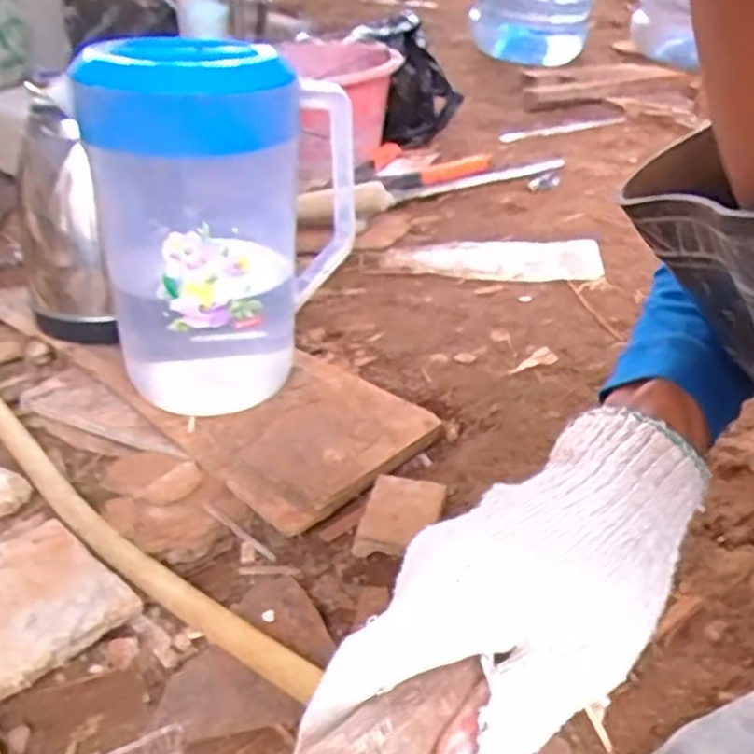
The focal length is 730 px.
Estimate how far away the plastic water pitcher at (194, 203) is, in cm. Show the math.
Opposite edges: (211, 40), (211, 415)
Actual size: about 30.0 cm
Size in the image = 415 - 40 = 375 px
Depth = focal length * actual size / size in the image = 730 * 30.0 / 375 = 58.4 cm
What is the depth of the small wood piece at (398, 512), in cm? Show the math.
Opposite edges: (352, 553), (445, 486)
Actual size: about 8.1 cm
Size in the image = sqrt((445 - 352)^2 + (553 - 486)^2) = 115 px
Depth = focal length * actual size / size in the image = 730 * 8.1 / 115 = 51.4 cm
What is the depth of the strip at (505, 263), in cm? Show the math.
Opposite edges: (379, 264), (601, 260)
Actual size: about 25.0 cm
Size in the image = sqrt((601 - 379)^2 + (264 - 260)^2) = 222 px
Depth = focal length * actual size / size in the image = 730 * 25.0 / 222 = 82.2 cm
